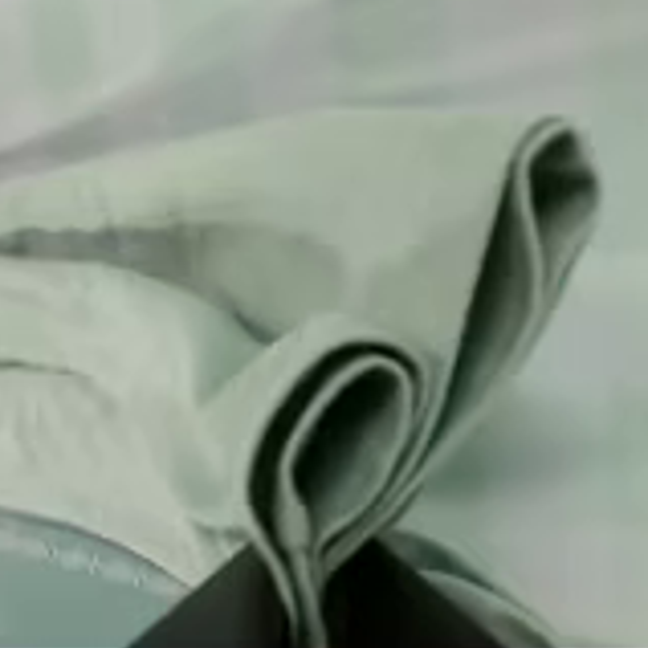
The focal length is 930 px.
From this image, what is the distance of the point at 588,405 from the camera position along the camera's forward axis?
10.27 inches

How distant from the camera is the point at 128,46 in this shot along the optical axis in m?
0.342

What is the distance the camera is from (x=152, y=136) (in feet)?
1.135

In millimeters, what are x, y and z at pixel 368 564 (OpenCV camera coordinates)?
(8, 42, 163)

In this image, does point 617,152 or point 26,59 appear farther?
point 26,59

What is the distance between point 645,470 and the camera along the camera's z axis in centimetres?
25.5

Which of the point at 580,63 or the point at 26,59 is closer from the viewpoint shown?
the point at 580,63

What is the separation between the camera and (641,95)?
0.229 m

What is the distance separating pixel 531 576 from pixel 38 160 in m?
0.261

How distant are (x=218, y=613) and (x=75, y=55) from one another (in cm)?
27.9

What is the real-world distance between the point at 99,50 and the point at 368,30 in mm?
127

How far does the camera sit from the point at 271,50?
0.299 m

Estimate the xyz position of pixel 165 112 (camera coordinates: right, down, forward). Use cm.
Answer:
(-5.7, -7.6, 33.9)

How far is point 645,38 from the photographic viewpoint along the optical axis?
0.224 m

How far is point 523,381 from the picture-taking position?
272 mm

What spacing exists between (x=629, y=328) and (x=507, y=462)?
0.058 m

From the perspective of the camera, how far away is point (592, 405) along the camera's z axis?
0.260 metres

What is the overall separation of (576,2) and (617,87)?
23 millimetres

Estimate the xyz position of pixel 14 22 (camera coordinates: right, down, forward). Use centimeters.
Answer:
(-12.6, -12.3, 38.3)

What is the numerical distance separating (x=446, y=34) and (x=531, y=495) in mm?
134

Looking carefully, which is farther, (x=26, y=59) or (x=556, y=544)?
(x=26, y=59)
